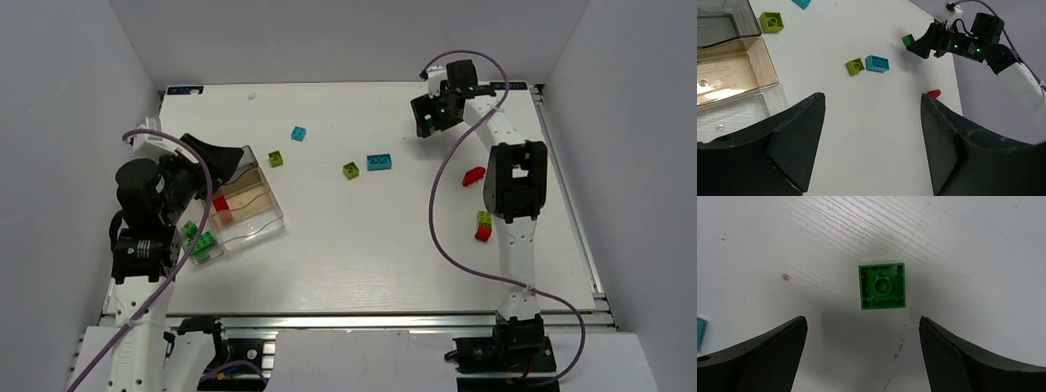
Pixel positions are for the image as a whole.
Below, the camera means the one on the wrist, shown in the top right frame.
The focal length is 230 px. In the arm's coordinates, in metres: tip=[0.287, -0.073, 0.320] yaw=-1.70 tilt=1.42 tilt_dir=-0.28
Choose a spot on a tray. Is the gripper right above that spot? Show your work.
Tray: at (739, 50)
Going straight down, the gripper lands at: (732, 148)
Error right in the image ≈ -0.036 m (measured parallel to the ground, though from here the point appears right of the landing spot)
Error up in the image ≈ 0.148 m
Image right, in the arm's axes = (cos(yaw), sin(yaw)) = (cos(-1.70), sin(-1.70)) = (-0.129, -0.992)
Image up, in the arm's axes = (-sin(yaw), cos(yaw)) = (0.992, -0.129)
Move = error right × image right + error up × image up = -0.036 × (-0.129, -0.992) + 0.148 × (0.992, -0.129) = (0.151, 0.017) m
Goal = tip + move = (0.287, -0.073) + (0.151, 0.017) = (0.438, -0.056) m
Distance to move = √(0.151² + 0.017²) = 0.152 m
Lined up (within 0.02 m)? 0.152 ≥ 0.02, so no
